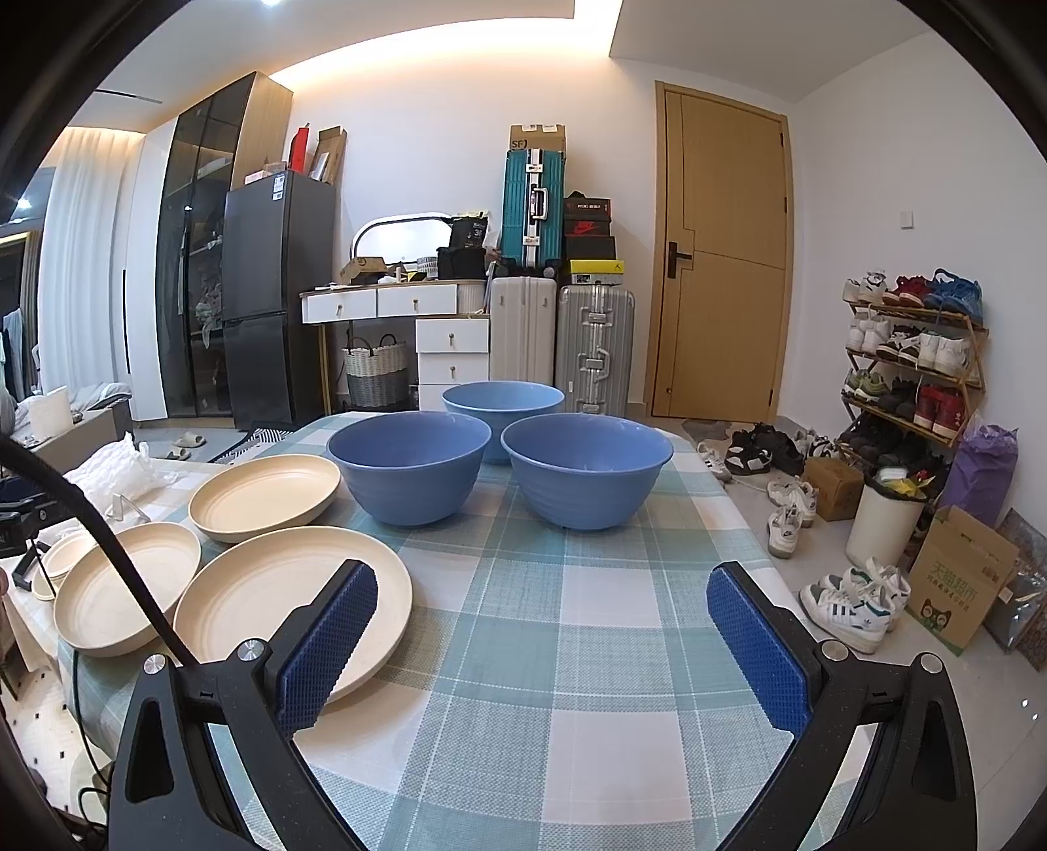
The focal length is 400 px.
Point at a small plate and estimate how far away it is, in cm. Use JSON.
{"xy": [281, 491], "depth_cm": 45.8}
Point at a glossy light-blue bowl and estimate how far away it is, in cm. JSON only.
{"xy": [507, 394], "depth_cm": 66.6}
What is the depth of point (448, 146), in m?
1.97
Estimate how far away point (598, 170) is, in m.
2.07
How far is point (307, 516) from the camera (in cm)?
37.7
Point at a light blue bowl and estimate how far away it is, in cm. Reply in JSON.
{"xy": [590, 459], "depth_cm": 49.9}
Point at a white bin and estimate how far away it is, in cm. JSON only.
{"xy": [885, 521], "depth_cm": 94.0}
